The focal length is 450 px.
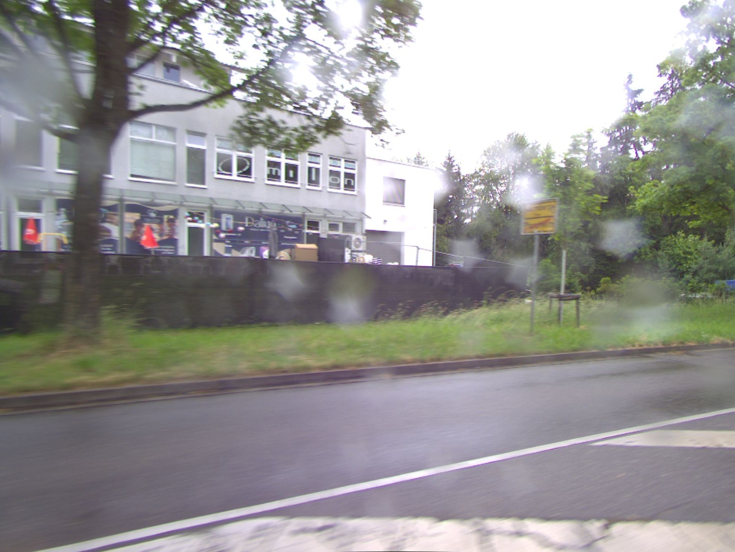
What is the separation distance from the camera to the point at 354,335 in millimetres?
8367

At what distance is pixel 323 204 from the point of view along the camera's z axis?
2588 centimetres

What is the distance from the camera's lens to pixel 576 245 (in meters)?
55.2

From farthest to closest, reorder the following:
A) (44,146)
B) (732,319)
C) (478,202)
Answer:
(478,202) → (44,146) → (732,319)

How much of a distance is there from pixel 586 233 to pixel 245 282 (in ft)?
169

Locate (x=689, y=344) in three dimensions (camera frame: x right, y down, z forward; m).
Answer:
(7.62, 1.55, 10.17)

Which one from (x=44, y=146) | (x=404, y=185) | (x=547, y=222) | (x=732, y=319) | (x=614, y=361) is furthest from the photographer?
(x=404, y=185)

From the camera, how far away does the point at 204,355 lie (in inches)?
265

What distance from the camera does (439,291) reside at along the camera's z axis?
15.6 m

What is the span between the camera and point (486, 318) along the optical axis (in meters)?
11.0

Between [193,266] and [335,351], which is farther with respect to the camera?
[193,266]

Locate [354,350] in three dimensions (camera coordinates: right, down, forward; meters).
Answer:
(-0.20, 1.15, 7.29)

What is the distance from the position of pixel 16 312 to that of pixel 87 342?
16.1ft

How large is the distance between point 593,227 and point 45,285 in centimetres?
5419

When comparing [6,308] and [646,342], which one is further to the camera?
[6,308]

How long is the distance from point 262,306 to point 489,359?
7.21 m

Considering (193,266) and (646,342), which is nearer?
(646,342)

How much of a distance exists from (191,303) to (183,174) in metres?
11.9

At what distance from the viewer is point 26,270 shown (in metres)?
10.5

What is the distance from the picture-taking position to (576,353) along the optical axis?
8.72 metres

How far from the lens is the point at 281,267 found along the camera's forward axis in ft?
43.0

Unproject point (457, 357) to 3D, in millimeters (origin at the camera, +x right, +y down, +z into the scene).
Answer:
(1550, 1337, 7617)

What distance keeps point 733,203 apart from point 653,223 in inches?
1560
